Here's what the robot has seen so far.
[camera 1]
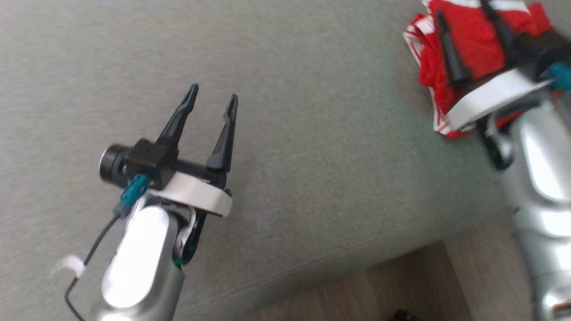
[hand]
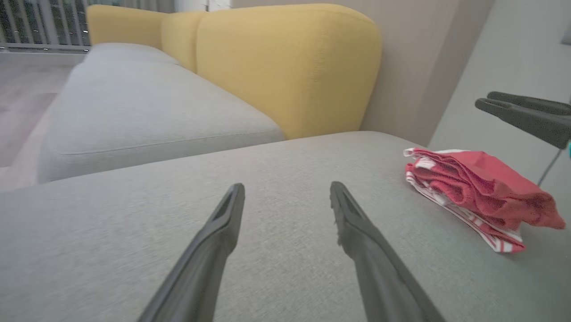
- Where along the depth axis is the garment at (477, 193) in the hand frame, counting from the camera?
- 11 in
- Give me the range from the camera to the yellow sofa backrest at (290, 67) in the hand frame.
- 26 in
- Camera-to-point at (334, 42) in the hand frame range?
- 23 in
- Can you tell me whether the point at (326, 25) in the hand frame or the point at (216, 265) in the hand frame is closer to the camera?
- The point at (216, 265) in the hand frame
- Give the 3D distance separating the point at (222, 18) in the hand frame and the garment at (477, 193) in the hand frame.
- 48 in
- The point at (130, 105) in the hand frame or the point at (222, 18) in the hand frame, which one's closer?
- The point at (130, 105) in the hand frame
